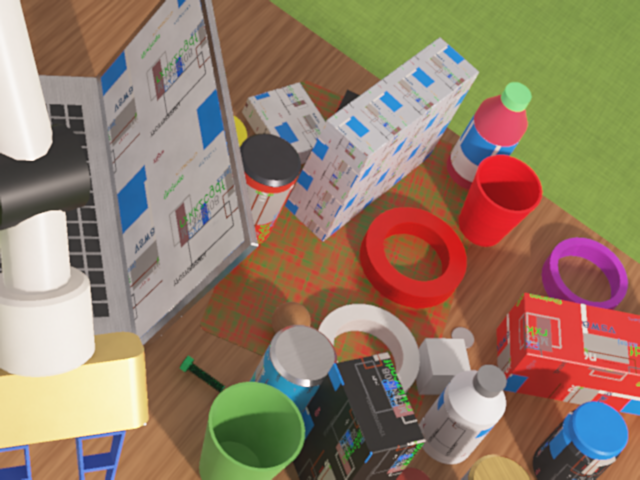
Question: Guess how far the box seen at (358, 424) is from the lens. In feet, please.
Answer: It's about 4.8 ft away.

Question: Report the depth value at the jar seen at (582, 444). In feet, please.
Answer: It's 5.2 ft away.

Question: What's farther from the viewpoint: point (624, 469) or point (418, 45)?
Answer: Point (418, 45) sits farther back.

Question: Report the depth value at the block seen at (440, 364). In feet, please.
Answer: I'd estimate 5.5 ft.

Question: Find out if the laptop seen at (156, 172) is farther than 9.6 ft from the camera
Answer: No.

